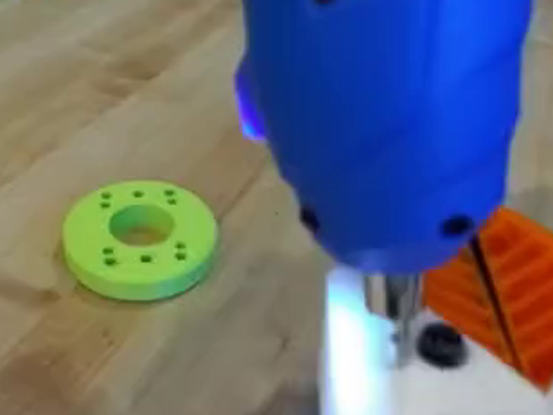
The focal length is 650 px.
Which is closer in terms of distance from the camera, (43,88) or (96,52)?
(43,88)

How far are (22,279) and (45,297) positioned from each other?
0.019 metres

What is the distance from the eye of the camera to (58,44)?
0.583 m

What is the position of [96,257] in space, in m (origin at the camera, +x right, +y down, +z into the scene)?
(-0.099, 0.028, 0.364)

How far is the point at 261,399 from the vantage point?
328mm

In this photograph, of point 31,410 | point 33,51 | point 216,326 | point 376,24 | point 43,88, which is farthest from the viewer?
point 33,51

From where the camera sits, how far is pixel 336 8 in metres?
0.112

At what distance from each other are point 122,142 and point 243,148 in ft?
0.290

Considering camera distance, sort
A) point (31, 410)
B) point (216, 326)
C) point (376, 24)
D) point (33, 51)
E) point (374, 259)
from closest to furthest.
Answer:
1. point (376, 24)
2. point (374, 259)
3. point (31, 410)
4. point (216, 326)
5. point (33, 51)

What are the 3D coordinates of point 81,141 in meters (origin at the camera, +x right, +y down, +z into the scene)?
(-0.140, -0.048, 0.475)

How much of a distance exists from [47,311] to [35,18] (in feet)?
1.193

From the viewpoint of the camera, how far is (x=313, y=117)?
4.92 inches

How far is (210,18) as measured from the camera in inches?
26.22

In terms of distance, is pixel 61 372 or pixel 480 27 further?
pixel 61 372

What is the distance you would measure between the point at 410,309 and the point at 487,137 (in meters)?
0.038

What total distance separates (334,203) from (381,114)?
24 mm

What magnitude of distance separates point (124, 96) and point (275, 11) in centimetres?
43.2

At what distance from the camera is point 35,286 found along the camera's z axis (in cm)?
36.6

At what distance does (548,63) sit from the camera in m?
0.689

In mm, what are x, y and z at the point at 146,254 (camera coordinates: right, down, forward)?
(-72, 26, 368)

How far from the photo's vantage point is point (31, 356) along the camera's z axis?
33.1cm

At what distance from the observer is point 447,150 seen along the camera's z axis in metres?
0.123
